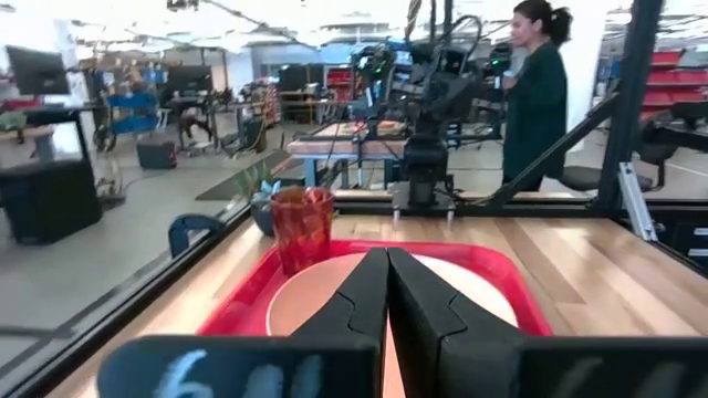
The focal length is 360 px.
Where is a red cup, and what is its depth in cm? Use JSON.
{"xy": [301, 205], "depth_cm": 47.4}
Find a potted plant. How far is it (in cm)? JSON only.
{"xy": [259, 186], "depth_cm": 62.6}
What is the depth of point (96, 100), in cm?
399.0
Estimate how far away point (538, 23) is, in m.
1.741
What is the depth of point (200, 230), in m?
0.635
